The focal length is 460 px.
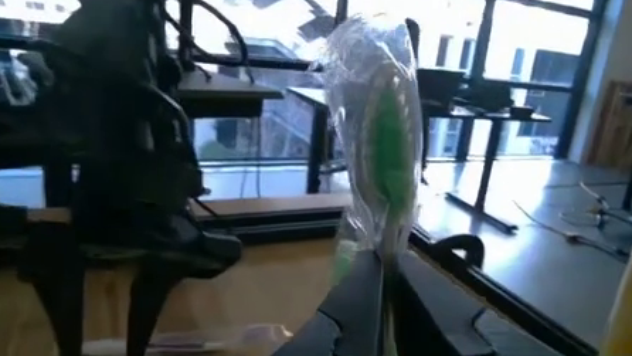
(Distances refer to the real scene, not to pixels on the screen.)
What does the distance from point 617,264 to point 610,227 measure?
1.940 feet

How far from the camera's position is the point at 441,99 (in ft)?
8.394

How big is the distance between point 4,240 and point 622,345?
396 mm

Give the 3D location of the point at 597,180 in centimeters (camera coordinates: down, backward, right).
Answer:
(2.5, -397.6, 256.6)

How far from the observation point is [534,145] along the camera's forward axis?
14.391 feet

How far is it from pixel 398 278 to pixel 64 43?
0.291 meters

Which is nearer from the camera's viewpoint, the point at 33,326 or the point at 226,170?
the point at 33,326

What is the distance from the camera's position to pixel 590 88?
4.295 metres

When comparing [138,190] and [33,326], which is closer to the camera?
[138,190]

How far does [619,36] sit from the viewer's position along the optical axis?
13.424ft

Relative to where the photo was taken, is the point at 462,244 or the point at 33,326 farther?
the point at 462,244

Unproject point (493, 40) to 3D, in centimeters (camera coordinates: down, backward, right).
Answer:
(-122.6, -399.1, 159.0)

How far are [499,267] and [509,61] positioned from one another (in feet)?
7.925

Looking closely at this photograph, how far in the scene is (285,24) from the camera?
3429 mm

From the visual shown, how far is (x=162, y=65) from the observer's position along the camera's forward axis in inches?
13.60

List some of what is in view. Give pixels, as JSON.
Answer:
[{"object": "wrapped green toothbrush", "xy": [373, 146]}]

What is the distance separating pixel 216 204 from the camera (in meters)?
0.736

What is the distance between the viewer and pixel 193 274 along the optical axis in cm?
37.3
